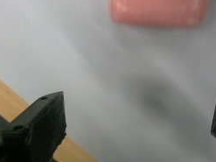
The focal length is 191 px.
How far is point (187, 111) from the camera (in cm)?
14.7
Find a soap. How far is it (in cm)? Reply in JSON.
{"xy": [159, 6], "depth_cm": 10.0}
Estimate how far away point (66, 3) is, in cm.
13.2
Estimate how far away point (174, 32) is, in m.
0.130
